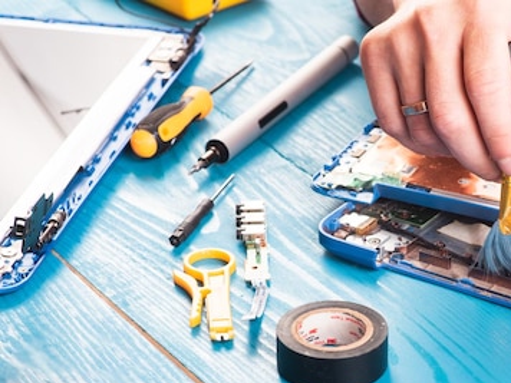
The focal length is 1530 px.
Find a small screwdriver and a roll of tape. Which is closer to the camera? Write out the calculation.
Small screwdriver: at (175, 118), depth: about 103.5 cm
Roll of tape: at (332, 346), depth: about 83.8 cm
Comparison: 83.8 < 103.5
Closer to the camera: roll of tape
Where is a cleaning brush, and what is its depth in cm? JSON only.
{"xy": [510, 227], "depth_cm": 88.3}
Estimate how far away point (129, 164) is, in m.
1.016
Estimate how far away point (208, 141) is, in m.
1.025
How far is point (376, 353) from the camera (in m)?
0.817
